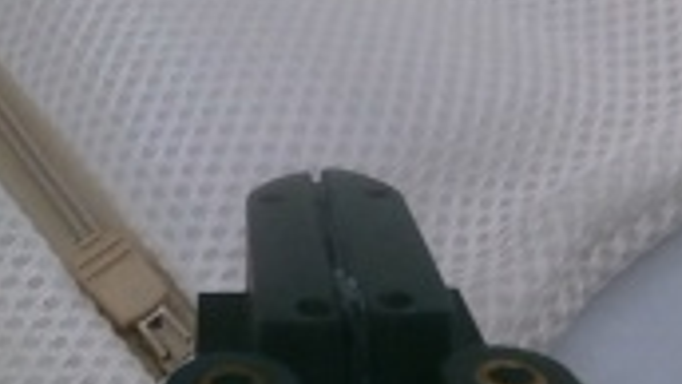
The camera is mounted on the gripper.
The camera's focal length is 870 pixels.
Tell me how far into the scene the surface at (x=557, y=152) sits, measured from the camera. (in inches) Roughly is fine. around 6 in
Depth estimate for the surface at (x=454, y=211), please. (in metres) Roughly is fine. around 0.14 m
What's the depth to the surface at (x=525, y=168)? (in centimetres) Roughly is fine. around 16 cm
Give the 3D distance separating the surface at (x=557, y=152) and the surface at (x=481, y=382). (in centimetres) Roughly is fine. around 10 cm
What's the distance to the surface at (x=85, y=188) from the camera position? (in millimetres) around 141 mm
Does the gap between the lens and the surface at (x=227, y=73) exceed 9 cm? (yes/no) yes
